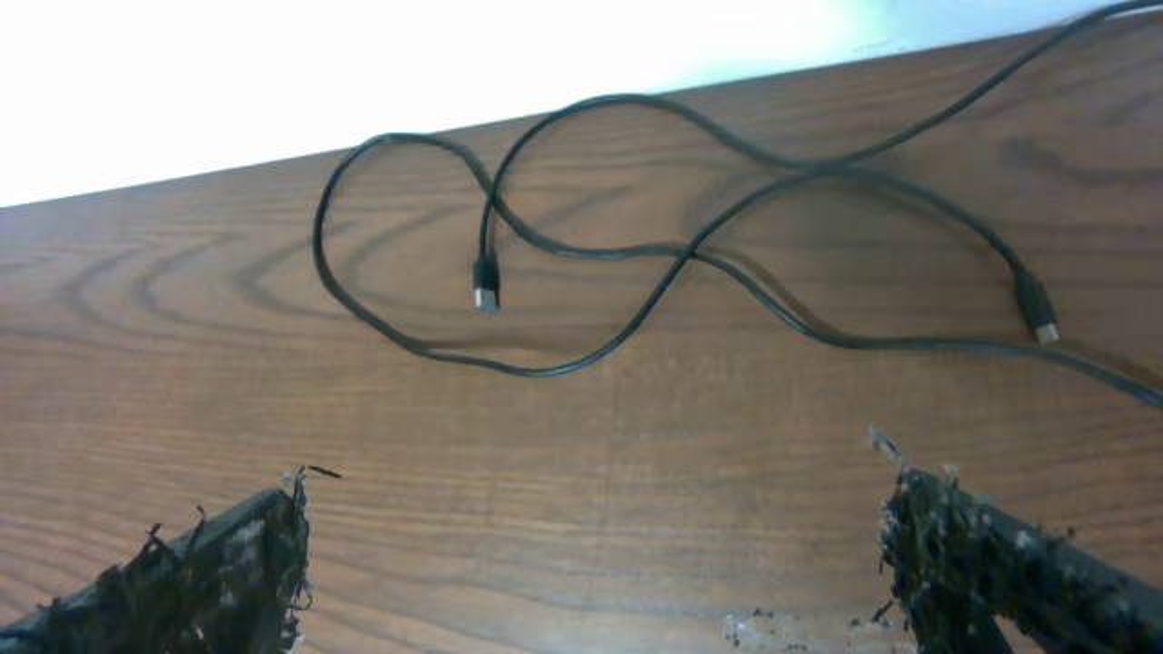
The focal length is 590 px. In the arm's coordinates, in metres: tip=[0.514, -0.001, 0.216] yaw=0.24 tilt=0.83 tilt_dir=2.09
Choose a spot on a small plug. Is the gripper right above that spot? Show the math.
Small plug: pixel (486, 275)
Where the gripper would land: (709, 546)
Offset right in the image ≈ -0.124 m
Offset up in the image ≈ 0.158 m
Image right, in the arm's axes = (cos(yaw), sin(yaw)) = (cos(0.24), sin(0.24)) = (0.971, 0.238)
Image up, in the arm's axes = (-sin(yaw), cos(yaw)) = (-0.238, 0.971)
Move = offset right × image right + offset up × image up = -0.124 × (0.971, 0.238) + 0.158 × (-0.238, 0.971) = (-0.158, 0.124) m
Target = tip + move = (0.514, -0.001) + (-0.158, 0.124) = (0.356, 0.123) m
Length of the move = √((-0.158)² + 0.124²) = 0.201 m
Lined up (within 0.02 m)? 0.201 ≥ 0.02, so no
